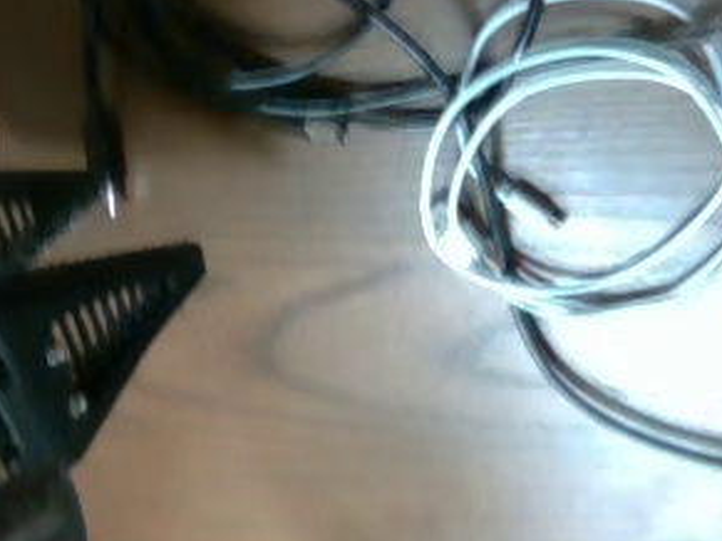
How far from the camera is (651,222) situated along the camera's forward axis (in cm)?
26.9

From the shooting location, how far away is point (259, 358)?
0.373 m

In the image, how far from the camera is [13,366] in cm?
23.3

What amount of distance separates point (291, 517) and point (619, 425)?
186mm

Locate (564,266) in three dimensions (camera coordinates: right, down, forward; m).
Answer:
(0.076, -0.001, 0.291)

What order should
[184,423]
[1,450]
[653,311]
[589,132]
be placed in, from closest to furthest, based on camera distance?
[1,450] → [589,132] → [653,311] → [184,423]

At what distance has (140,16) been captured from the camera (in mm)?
303

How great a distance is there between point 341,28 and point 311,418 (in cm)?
18.4

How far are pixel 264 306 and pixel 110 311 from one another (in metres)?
0.098

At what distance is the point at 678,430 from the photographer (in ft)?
1.012

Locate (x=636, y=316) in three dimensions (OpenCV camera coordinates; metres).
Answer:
(0.103, 0.017, 0.290)

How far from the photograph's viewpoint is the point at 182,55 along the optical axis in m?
0.305

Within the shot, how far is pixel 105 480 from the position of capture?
0.465 m

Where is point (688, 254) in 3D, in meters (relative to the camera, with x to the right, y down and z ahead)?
(0.115, -0.006, 0.270)

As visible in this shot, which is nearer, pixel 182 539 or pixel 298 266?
pixel 298 266

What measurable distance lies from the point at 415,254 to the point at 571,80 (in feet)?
0.307

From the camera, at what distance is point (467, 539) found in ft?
1.263

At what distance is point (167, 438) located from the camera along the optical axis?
42.6 cm

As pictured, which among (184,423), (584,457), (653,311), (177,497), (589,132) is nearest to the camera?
(589,132)

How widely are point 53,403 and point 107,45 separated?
0.142m

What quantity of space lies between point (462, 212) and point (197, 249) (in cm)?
9.4

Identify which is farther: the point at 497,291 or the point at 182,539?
the point at 182,539

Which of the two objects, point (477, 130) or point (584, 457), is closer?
point (477, 130)
